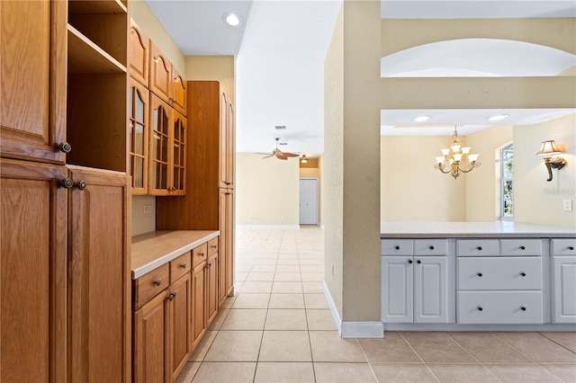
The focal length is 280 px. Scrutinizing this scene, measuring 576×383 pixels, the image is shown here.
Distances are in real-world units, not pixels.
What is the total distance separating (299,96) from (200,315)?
3906mm

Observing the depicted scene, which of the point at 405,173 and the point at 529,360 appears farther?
the point at 405,173

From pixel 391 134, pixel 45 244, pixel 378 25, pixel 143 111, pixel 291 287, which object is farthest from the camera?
pixel 391 134

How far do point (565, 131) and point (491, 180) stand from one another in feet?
10.8

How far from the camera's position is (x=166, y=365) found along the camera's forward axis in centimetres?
162

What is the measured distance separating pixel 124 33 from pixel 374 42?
1935 millimetres

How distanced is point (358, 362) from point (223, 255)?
161 cm

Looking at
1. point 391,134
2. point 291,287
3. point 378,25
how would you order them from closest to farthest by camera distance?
point 378,25, point 291,287, point 391,134

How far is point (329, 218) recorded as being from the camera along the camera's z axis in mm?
3209

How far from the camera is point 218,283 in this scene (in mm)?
2746

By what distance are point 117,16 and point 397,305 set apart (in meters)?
2.79

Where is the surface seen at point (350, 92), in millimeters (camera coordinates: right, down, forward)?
(537, -854, 2420)

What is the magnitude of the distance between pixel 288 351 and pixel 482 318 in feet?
5.74

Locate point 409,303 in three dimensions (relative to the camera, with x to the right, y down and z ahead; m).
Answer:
(1.07, 0.99, 2.48)

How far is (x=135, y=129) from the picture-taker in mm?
1890

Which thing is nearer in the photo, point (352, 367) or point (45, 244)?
point (45, 244)

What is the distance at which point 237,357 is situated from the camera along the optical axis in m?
2.15

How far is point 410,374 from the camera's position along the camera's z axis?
1.95 metres

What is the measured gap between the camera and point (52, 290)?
88 cm

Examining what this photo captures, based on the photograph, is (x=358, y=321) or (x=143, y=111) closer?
(x=143, y=111)

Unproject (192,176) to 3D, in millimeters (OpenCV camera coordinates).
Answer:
(-946, -147, 2781)

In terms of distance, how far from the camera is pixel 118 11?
1.32m

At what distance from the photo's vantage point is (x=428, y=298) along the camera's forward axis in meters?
2.49
